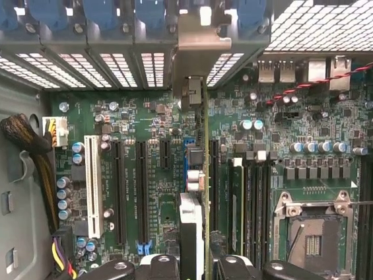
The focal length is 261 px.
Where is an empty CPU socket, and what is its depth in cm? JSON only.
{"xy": [313, 238], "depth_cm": 24.0}
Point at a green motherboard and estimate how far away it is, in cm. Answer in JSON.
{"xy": [150, 132], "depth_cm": 22.6}
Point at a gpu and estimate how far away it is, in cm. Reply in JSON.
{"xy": [191, 230], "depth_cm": 13.0}
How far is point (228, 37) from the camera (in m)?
0.117
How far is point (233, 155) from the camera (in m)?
0.232
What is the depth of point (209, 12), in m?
0.113
